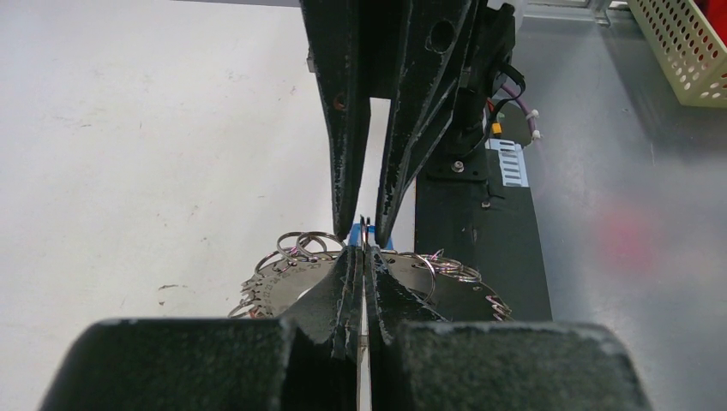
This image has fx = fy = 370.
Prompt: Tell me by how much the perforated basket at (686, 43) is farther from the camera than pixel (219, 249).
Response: Roughly 11.3 centimeters

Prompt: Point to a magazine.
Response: Not found

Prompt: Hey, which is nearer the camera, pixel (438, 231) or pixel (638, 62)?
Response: Pixel (438, 231)

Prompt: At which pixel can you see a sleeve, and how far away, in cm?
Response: Sleeve not found

